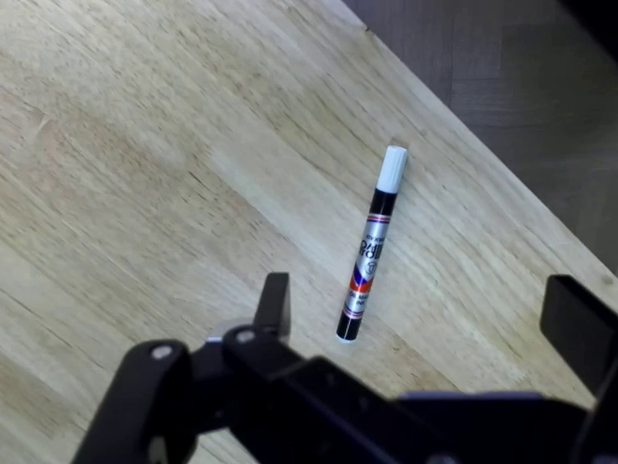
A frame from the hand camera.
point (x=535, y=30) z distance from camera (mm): 898
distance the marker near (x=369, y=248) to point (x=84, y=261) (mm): 222
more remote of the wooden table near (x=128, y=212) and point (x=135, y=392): wooden table near (x=128, y=212)
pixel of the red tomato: Not in frame
